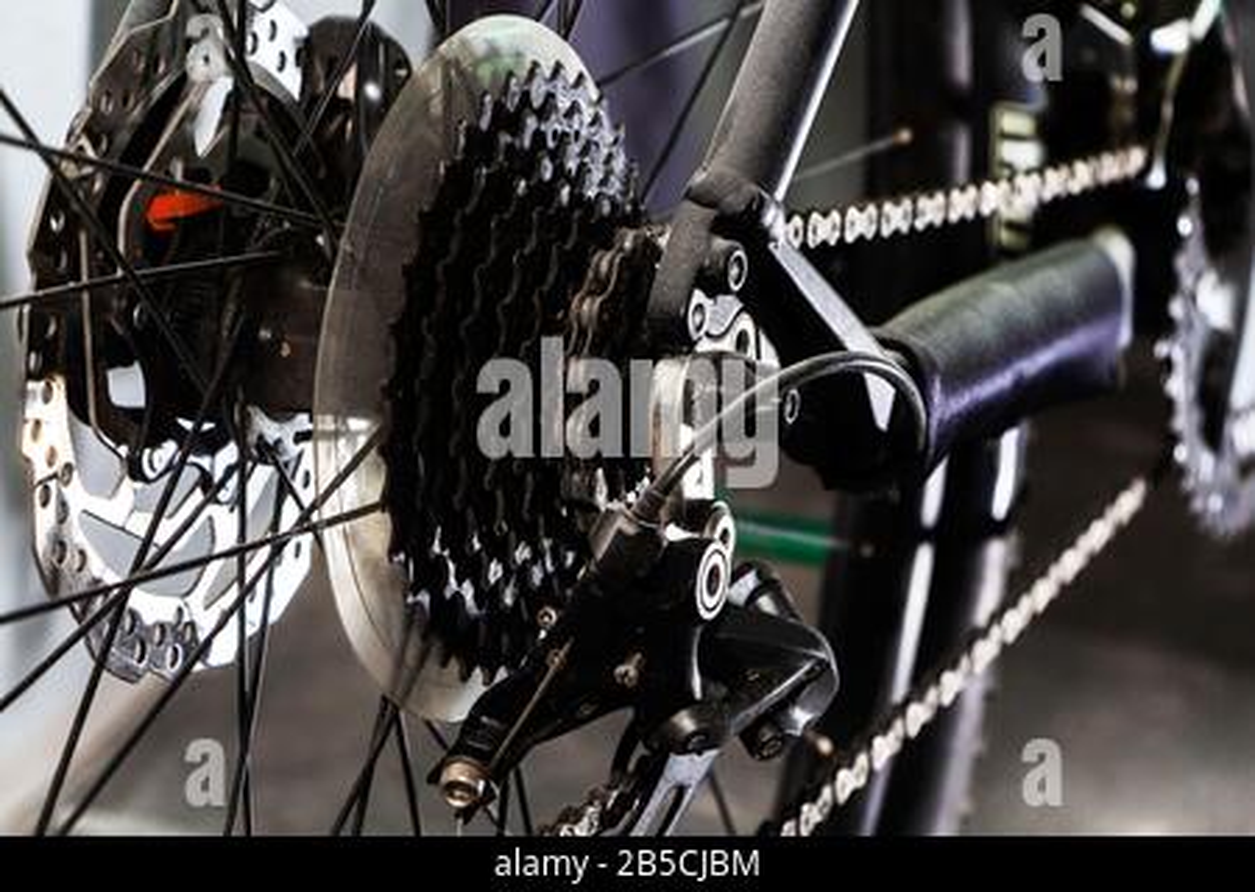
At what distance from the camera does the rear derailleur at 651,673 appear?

76.4 centimeters

